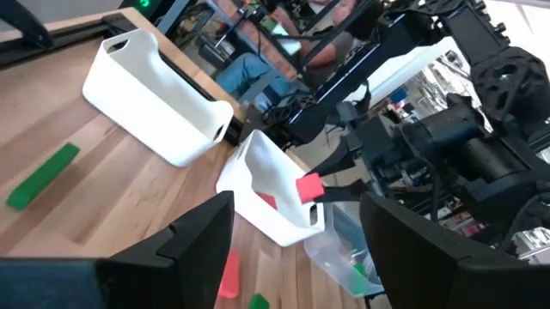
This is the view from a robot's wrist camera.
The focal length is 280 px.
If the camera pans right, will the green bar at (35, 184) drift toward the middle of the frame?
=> No.
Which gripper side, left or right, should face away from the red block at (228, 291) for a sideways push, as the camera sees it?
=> Right.
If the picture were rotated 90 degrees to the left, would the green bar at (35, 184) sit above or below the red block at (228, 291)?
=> Below.
